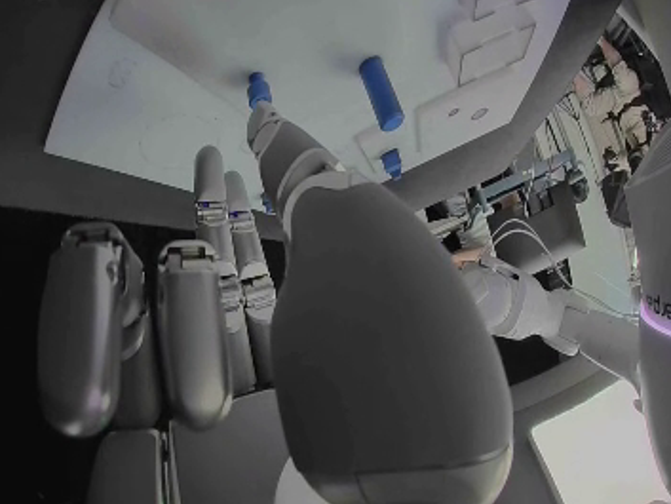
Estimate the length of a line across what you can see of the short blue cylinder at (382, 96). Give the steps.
True size ~ 4.1 cm
Endpoints: (369, 60), (394, 127)
Size in pixels = sqrt((394 - 369)**2 + (127 - 60)**2) = 72 px
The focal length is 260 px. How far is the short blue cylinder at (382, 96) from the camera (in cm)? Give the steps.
Distance from the camera = focal length * true size / size in pixels = 260 * 4.1 / 72 = 14.8 cm
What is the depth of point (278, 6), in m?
0.11
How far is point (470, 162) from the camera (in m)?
0.44
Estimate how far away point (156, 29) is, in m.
0.09
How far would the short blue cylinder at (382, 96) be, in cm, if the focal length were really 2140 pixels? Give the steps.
Distance from the camera = focal length * true size / size in pixels = 2140 * 4.1 / 72 = 121.9 cm
